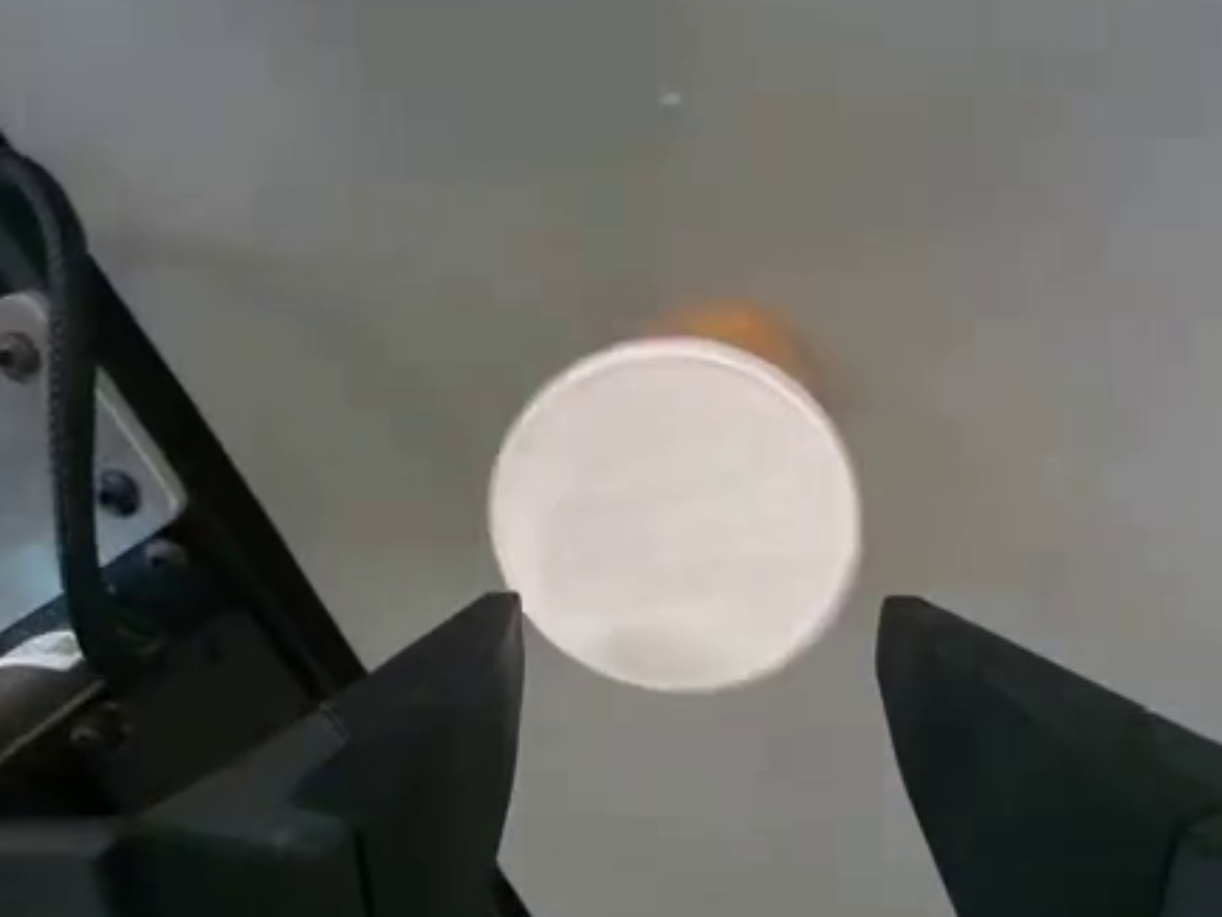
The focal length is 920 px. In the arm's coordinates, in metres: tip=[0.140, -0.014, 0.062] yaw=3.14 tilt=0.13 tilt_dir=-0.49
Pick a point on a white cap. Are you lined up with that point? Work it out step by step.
White cap: pixel (673, 503)
Where the gripper would land: (705, 633)
Error right in the picture: about -0.004 m
Error up in the picture: about 0.016 m
Picture right, in the arm's axes = (cos(yaw), sin(yaw)) = (cos(3.14), sin(3.14)) = (-1.000, 0.002)
Picture up, in the arm's axes = (-sin(yaw), cos(yaw)) = (-0.002, -1.000)
Move = error right * picture right + error up * picture up = -0.004 * (-1.000, 0.002) + 0.016 * (-0.002, -1.000) = (0.004, -0.016) m
Target = tip + move = (0.140, -0.014) + (0.004, -0.016) = (0.144, -0.030) m
Length of the move = sqrt(0.004^2 + (-0.016)^2) = 0.016 m
Lined up (within 0.02 m)? 0.016 < 0.02, so yes
